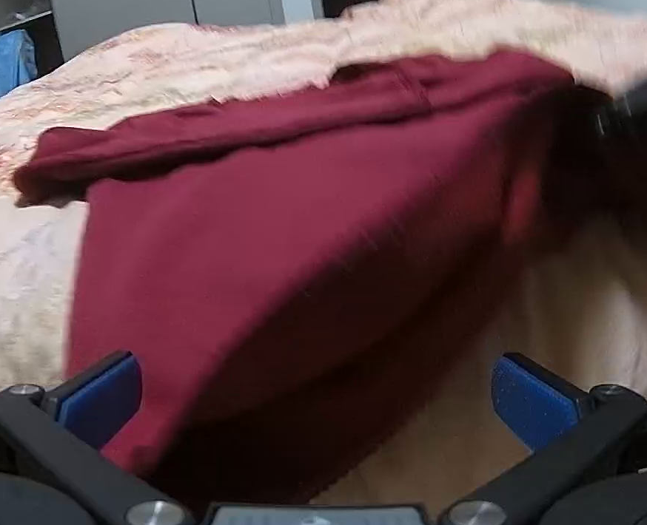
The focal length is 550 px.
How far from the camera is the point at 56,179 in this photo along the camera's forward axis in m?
0.398

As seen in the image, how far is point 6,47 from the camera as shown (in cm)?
231.2

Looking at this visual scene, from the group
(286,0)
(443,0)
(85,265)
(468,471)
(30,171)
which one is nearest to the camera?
(468,471)

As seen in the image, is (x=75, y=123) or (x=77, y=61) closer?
(x=75, y=123)

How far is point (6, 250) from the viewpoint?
31.6 cm

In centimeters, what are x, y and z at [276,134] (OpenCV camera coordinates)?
(-3.5, -9.5, 39.9)

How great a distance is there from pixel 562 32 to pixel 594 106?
624mm

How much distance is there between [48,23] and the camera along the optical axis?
2787 millimetres

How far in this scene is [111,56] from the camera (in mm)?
1515

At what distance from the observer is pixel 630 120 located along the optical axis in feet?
0.565

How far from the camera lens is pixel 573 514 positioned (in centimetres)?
5.9

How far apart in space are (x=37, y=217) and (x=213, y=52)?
1056mm

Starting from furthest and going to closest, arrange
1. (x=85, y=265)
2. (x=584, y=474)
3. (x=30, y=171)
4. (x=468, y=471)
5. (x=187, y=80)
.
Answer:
(x=187, y=80)
(x=30, y=171)
(x=85, y=265)
(x=468, y=471)
(x=584, y=474)

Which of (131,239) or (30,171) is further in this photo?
(30,171)

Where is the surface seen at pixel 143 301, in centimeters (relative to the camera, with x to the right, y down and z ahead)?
(-7.8, 1.8, 23.1)

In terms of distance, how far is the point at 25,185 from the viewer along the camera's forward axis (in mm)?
393

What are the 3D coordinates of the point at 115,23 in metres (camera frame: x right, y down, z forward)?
(-1.184, -1.341, 2.740)

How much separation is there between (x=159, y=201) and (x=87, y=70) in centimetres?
138.8

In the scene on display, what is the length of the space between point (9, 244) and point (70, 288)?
0.091 m

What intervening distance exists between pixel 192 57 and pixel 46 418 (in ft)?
4.445

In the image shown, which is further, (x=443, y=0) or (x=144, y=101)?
(x=443, y=0)

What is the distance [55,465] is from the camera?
0.071 metres

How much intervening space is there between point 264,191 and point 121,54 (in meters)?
1.482
